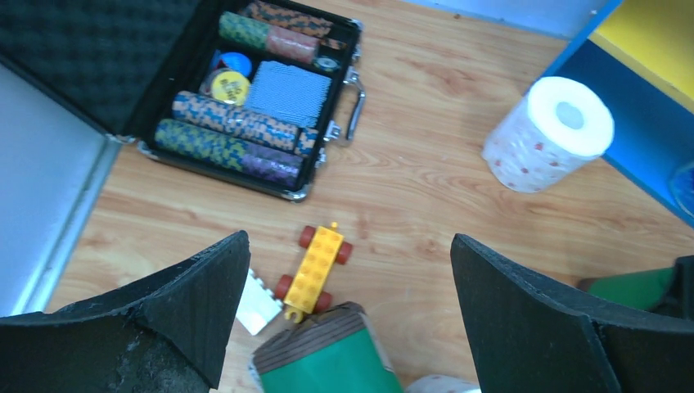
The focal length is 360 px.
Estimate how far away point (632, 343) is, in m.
0.057
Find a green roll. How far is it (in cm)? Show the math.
Location: (244, 30)
Edge pixels: (219, 23), (266, 37)
Apparent size = √((266 − 219)² + (37 − 23)²) = 49 px
Actual size ≈ 6.8 cm
Depth = focal length × actual size / apparent size = 360 × 6.8 / 49 = 50.0 cm
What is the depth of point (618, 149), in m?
0.544
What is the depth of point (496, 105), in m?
0.556
